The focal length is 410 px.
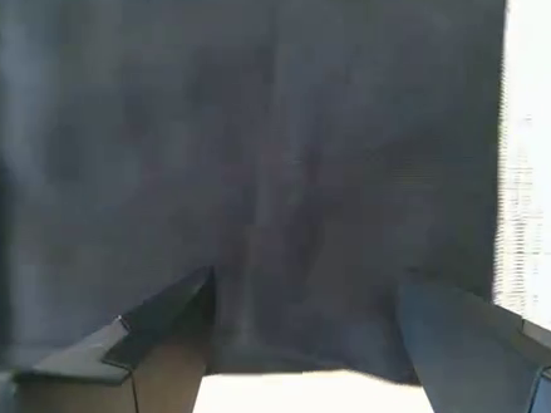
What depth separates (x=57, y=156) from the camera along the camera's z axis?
11.6 centimetres

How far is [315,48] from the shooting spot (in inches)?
4.75

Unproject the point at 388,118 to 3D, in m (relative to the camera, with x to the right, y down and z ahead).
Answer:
(0.033, -0.026, 0.122)

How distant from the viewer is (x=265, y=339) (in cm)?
12.0

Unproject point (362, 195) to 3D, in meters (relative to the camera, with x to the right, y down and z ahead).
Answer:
(0.026, -0.003, 0.121)

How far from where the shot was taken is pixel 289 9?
0.394 feet

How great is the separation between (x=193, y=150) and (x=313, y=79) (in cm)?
4.1

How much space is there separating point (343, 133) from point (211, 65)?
0.04 metres

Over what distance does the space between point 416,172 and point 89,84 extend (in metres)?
0.10

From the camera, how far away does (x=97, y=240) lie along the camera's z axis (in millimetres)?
117

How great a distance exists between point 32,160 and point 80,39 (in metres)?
0.04

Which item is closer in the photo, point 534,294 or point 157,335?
point 157,335

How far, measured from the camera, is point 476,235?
12.4 cm

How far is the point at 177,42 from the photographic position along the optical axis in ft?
0.39

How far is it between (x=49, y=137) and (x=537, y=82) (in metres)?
0.15

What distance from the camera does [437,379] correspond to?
0.274 ft

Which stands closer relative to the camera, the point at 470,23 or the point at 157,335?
the point at 157,335

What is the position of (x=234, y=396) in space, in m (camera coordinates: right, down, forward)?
(-0.012, 0.057, 0.120)

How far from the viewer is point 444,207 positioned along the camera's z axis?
0.12 m

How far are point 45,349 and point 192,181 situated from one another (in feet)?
0.21
